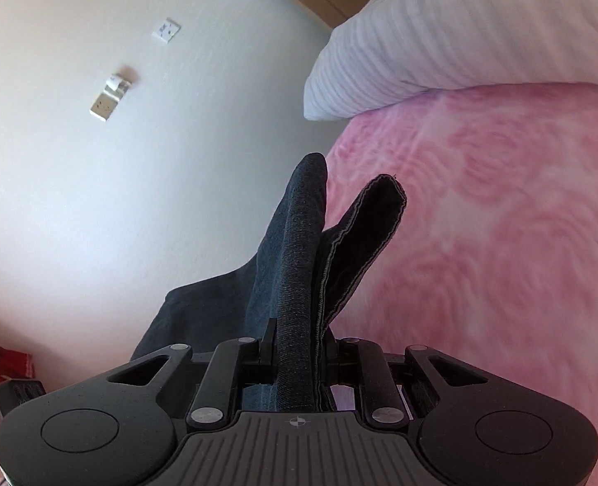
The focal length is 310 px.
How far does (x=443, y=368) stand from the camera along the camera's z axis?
3.06 inches

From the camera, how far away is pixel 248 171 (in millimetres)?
1353

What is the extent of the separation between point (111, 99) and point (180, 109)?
29.9 cm

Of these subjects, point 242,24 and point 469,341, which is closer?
point 469,341

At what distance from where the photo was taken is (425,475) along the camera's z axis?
0.038 meters

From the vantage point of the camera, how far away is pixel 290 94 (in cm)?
136.0

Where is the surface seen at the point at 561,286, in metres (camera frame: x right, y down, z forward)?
(0.176, 0.028, 0.150)

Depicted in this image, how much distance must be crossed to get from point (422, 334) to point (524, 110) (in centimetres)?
23.4

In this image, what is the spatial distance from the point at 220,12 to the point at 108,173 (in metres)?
0.867

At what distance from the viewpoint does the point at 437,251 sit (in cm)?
23.9

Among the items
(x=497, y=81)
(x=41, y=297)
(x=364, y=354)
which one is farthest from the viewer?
(x=41, y=297)

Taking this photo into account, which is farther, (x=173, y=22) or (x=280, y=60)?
(x=280, y=60)

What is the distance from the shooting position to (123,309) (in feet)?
3.879

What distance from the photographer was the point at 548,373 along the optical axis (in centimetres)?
13.2

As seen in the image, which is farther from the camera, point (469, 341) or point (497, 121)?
point (497, 121)

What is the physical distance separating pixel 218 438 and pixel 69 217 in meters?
1.320

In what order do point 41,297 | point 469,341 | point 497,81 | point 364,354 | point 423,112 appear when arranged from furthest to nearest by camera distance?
point 41,297 > point 423,112 > point 497,81 > point 469,341 > point 364,354

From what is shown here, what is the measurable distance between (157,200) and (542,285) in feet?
4.197

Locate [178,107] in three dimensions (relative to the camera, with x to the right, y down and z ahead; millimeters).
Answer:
(-499, -564, 1127)

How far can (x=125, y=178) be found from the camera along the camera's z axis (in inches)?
42.83

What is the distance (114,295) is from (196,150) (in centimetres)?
72.0

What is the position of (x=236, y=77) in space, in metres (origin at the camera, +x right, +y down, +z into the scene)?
(-0.278, -0.736, 1.213)

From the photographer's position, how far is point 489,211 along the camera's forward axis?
0.216m
